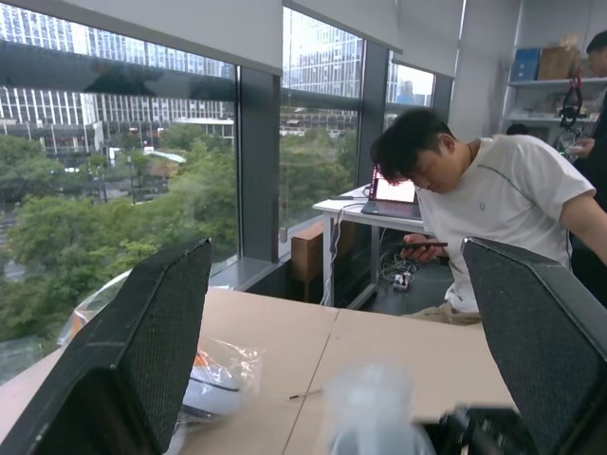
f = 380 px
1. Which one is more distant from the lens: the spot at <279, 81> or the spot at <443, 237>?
The spot at <279, 81>
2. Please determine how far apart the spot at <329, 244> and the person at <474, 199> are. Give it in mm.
754 millimeters
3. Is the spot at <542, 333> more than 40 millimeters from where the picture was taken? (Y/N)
Y
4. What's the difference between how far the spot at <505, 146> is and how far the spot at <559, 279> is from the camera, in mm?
935 millimeters
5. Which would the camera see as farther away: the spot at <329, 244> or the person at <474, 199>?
The spot at <329, 244>
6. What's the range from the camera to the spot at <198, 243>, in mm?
95 millimeters
